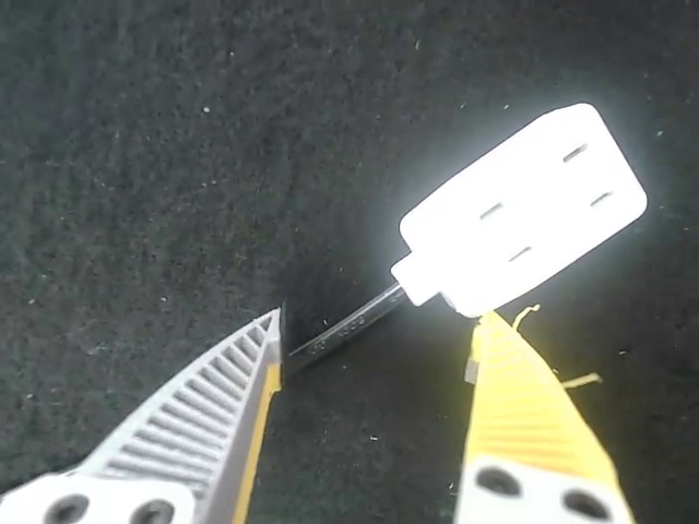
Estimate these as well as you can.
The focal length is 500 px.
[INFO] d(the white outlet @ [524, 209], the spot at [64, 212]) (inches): 4.3
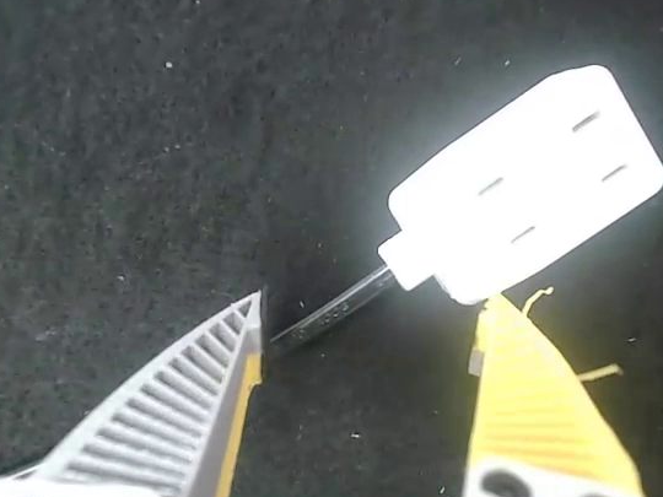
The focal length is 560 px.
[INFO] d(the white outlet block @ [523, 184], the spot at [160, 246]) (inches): 3.1
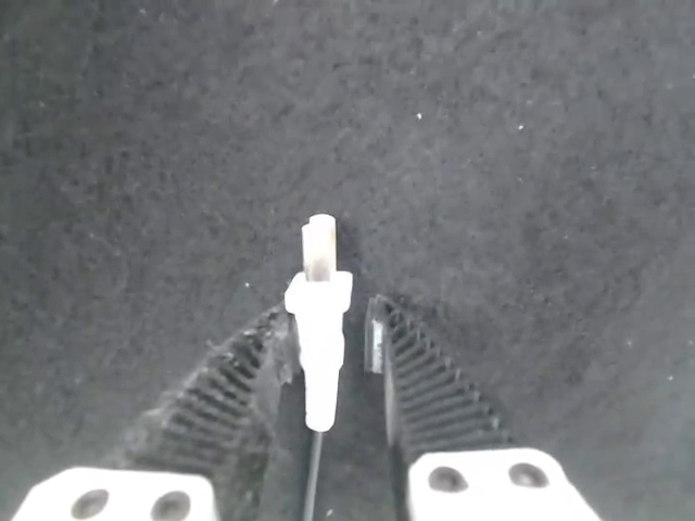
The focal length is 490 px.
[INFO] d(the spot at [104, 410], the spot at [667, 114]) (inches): 6.7
